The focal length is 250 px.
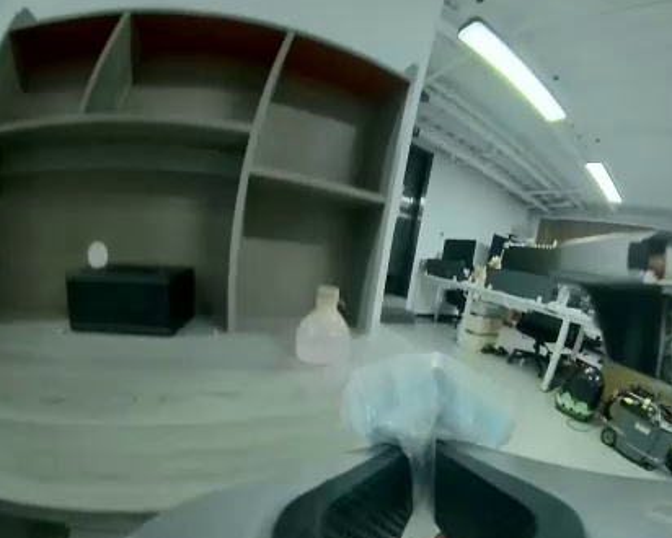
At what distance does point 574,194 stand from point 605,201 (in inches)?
24.96

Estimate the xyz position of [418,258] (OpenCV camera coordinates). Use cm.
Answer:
(120.9, -18.8, 358.0)

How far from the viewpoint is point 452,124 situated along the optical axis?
2963 millimetres

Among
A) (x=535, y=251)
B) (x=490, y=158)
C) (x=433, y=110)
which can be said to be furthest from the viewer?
(x=490, y=158)

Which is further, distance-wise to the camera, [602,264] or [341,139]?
[341,139]

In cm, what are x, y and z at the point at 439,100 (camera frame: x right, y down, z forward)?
(97.4, -187.8, 235.3)

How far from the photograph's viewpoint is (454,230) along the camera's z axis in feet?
12.117

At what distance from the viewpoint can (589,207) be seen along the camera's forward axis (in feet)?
10.196

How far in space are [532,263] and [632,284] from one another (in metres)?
2.426

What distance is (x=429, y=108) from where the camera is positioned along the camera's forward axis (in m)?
2.784

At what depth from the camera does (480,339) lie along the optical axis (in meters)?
2.362

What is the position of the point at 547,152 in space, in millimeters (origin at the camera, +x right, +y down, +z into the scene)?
(2688, -1797, 2536)

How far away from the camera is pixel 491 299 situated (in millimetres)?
2206

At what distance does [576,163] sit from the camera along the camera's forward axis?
7.841 feet

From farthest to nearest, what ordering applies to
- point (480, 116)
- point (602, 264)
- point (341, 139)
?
point (480, 116)
point (341, 139)
point (602, 264)

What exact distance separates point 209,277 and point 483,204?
4423 millimetres

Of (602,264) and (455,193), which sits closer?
(602,264)

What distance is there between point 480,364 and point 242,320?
2.396 m

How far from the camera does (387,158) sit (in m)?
0.502

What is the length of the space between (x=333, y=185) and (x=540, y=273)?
2.256 metres

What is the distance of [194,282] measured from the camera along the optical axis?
19.45 inches

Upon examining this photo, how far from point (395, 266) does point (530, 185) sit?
293.7cm

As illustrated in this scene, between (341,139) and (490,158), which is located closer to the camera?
(341,139)
